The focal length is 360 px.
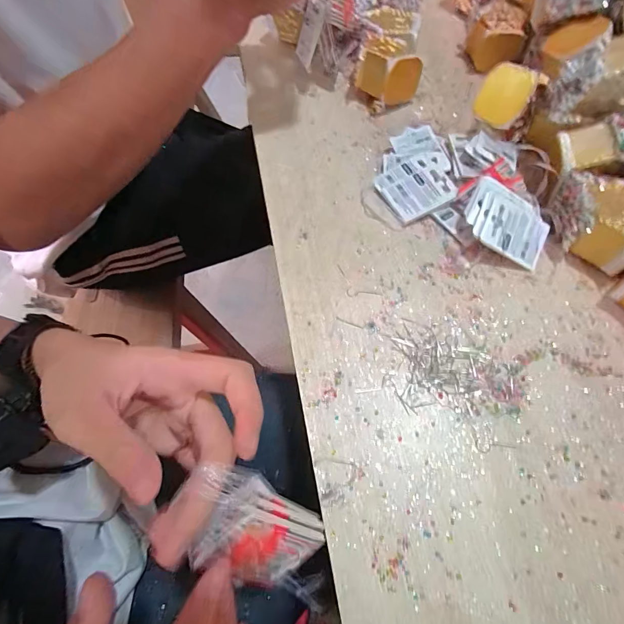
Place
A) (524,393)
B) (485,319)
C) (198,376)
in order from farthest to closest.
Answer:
(485,319) > (524,393) > (198,376)

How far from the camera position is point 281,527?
19.4cm

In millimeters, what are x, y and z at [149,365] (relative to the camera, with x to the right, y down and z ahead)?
(-80, 27, 185)

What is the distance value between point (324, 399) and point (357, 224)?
0.167 metres

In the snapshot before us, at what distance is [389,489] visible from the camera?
0.747ft

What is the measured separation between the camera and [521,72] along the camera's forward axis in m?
0.309

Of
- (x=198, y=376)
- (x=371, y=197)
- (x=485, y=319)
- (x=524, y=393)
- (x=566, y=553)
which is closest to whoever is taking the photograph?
(x=198, y=376)

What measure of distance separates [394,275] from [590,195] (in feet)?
0.555

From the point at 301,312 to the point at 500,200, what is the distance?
192 mm

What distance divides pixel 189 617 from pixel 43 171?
29.7 cm

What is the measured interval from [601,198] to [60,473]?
49.3cm

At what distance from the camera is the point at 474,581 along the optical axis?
20.4cm

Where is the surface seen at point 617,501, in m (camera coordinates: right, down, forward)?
(0.192, 0.119, 0.217)

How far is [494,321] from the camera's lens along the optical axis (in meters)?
0.278

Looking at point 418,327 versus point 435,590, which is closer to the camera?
point 435,590

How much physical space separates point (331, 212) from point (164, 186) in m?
0.297

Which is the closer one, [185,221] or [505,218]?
[505,218]

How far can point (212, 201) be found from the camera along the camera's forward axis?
524 mm

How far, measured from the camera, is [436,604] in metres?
0.201

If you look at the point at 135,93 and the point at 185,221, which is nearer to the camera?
the point at 135,93

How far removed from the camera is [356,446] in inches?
9.49

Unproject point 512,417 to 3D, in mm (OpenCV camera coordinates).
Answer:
(141, 73, 245)

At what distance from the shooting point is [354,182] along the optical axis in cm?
35.4
